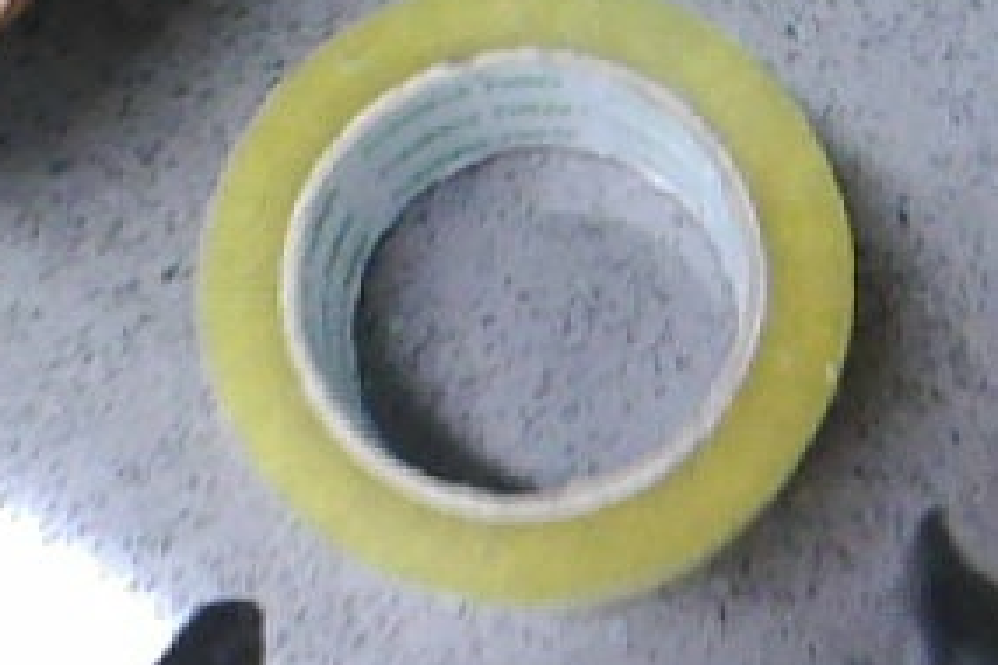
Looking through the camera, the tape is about 302 millimetres away.
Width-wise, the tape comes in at 110 millimetres.
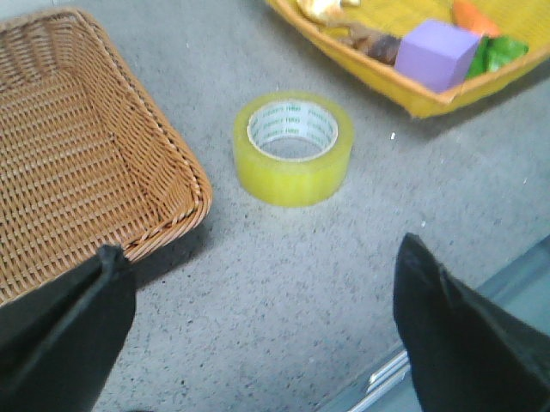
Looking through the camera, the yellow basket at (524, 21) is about 525 millimetres away.
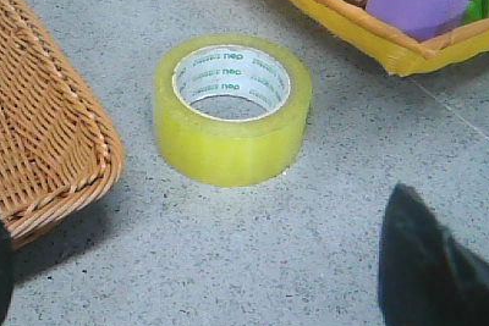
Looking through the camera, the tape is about 383 millimetres away.
